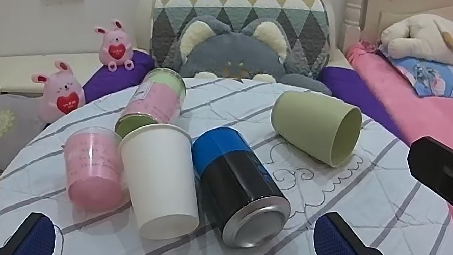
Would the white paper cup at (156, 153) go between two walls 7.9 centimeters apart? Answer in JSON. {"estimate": true}
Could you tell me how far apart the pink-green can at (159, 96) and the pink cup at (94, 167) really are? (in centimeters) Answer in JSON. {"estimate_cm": 14.0}
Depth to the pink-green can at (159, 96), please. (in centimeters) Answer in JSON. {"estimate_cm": 39.4}
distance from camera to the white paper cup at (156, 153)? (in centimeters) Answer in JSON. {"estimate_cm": 28.0}
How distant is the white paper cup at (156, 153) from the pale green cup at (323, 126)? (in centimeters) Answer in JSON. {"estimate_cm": 19.3}
